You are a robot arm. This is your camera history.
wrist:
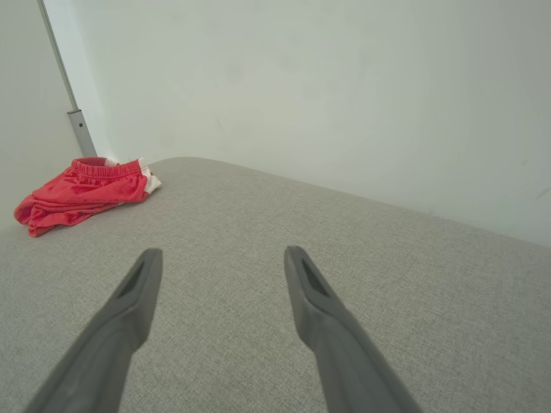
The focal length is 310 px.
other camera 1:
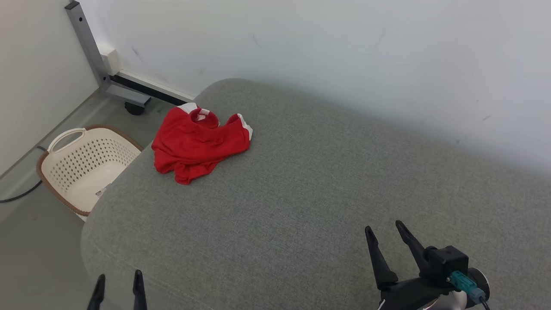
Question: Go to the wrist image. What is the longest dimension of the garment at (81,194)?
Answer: 7.7 inches, roughly.

